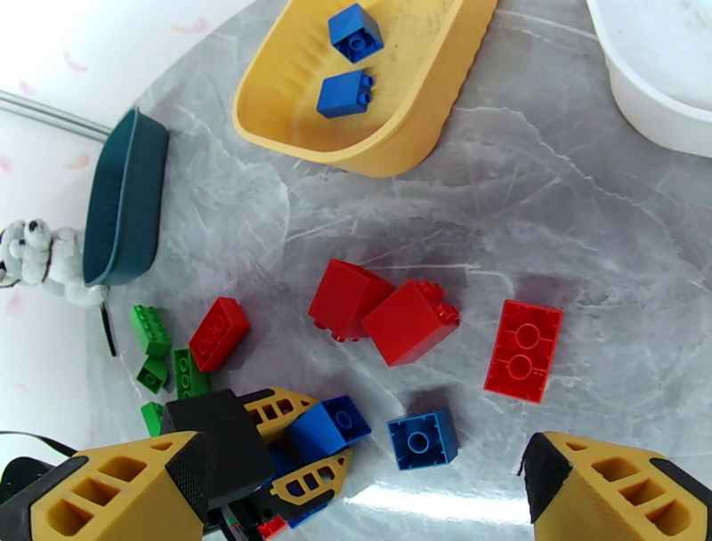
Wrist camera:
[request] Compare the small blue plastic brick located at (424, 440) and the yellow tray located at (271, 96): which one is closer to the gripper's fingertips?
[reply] the small blue plastic brick
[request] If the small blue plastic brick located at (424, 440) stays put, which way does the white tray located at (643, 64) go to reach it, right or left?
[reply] left
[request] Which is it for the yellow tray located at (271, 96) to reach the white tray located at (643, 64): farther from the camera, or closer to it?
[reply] closer
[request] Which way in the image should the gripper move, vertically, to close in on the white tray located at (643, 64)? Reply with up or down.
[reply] up
